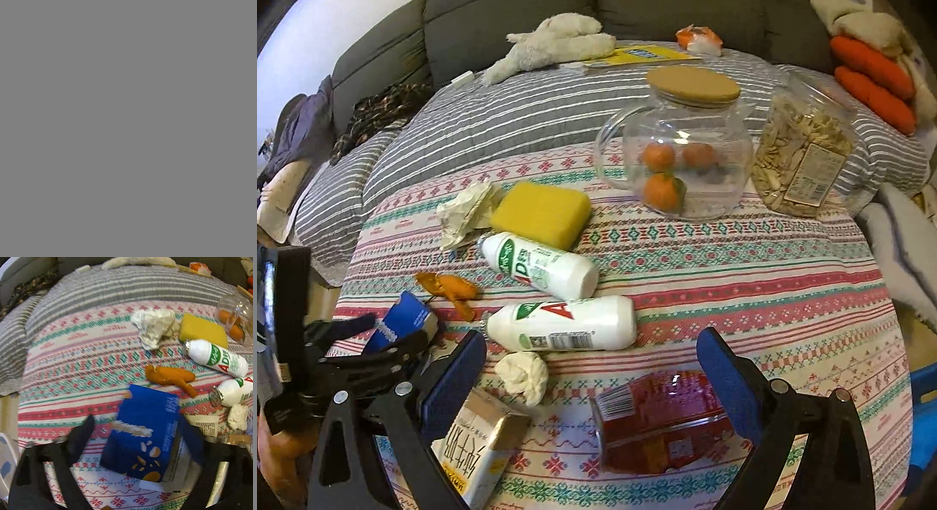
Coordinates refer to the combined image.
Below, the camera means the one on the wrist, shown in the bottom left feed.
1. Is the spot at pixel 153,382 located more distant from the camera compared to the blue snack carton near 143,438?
Yes
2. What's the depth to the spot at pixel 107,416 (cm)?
About 13.9cm
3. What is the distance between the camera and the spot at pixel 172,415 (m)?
About 0.107m
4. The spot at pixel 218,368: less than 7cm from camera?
No
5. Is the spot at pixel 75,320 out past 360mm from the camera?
No
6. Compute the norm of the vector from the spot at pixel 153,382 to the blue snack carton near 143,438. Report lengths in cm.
About 7.7cm
